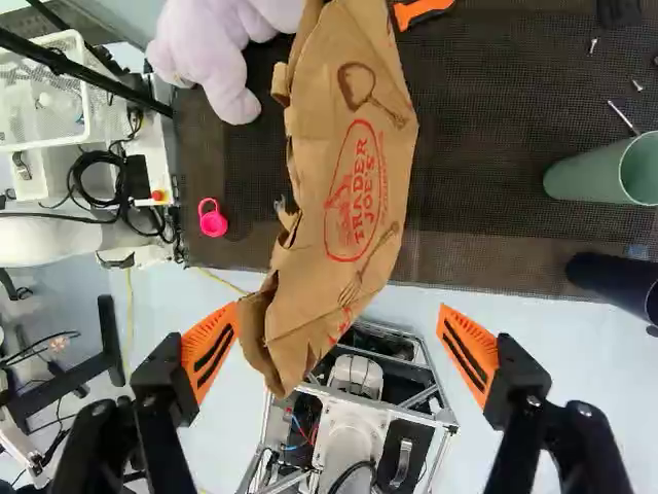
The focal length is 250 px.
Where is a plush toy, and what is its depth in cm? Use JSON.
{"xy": [202, 38], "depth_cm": 36.5}
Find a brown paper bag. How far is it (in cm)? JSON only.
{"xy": [351, 117], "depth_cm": 26.6}
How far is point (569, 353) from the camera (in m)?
1.16
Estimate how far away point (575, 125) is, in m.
0.42
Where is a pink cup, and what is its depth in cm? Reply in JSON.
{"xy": [213, 225], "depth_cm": 53.5}
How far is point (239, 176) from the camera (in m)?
0.53
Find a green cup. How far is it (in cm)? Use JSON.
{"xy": [615, 174], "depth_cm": 29.4}
